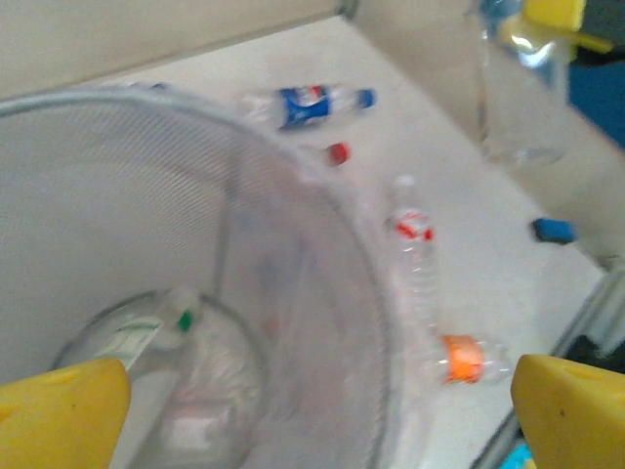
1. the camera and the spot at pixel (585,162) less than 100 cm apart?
Yes.
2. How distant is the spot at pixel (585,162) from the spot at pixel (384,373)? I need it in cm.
Around 66.4 cm.
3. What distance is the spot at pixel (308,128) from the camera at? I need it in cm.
Around 62.0 cm.
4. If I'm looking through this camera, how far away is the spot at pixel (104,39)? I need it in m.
Around 0.544 m.
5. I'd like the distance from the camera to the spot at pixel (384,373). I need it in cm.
Around 17.7 cm.
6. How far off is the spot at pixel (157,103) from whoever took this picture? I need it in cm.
Around 22.1 cm.
